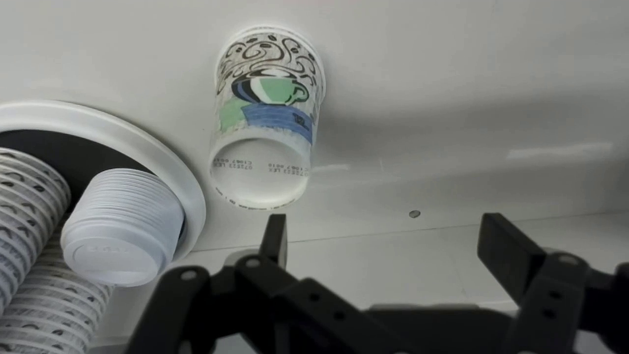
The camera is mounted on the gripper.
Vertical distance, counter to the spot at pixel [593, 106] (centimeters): 0.0
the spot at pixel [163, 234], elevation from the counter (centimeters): 7.8
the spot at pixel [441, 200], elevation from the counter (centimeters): 0.0
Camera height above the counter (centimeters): 28.3
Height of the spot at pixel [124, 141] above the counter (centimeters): 3.2
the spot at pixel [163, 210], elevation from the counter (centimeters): 5.7
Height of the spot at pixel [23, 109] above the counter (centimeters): 2.5
